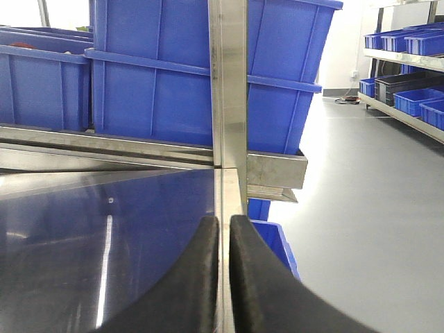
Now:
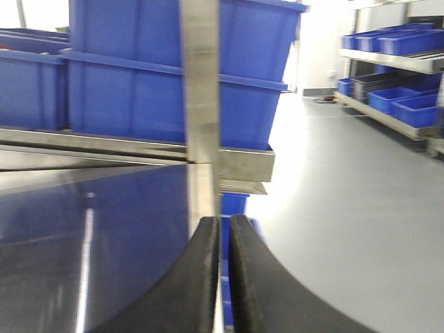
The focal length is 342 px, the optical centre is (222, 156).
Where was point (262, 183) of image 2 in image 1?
[292, 190]
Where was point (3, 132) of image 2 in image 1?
[26, 132]
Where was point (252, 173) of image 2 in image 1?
[281, 179]
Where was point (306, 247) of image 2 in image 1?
[329, 253]
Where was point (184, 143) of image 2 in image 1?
[211, 147]
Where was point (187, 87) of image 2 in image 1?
[214, 88]
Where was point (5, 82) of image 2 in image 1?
[29, 82]
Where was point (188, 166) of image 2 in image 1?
[214, 170]
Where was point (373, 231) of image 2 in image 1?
[399, 238]
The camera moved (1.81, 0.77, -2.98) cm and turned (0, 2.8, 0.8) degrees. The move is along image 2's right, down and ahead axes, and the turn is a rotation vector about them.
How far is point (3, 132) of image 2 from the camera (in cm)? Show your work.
Same point in image 1: (26, 132)
Lens distortion: small
With the camera's turn undone = (26, 132) rotated by (0, -2.8, -0.8) degrees = (3, 134)
Disparity in y = 134 - 132 = 2 px, too small to triangulate
Depth: about 68.8 cm
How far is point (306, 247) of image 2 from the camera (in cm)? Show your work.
Same point in image 1: (329, 253)
Lens distortion: small
With the camera's turn undone = (329, 253) rotated by (0, -2.8, -0.8) degrees = (312, 250)
Disparity in x = 312 - 306 = 6 px, too small to triangulate
Depth: about 167.8 cm
